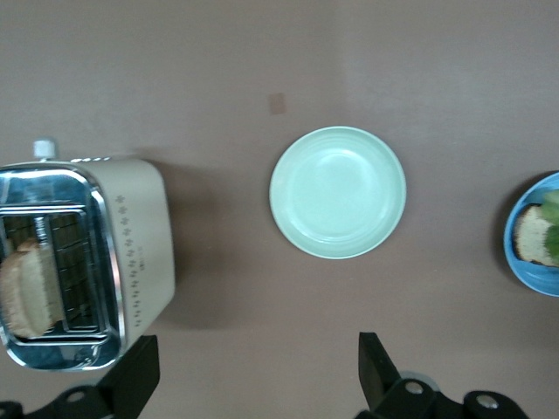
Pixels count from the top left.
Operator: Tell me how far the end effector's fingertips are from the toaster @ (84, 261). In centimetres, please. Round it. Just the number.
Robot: 31
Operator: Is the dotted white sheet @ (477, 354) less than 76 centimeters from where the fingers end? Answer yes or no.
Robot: Not in this picture.
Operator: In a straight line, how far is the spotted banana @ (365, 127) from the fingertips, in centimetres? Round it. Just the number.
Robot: Not visible.
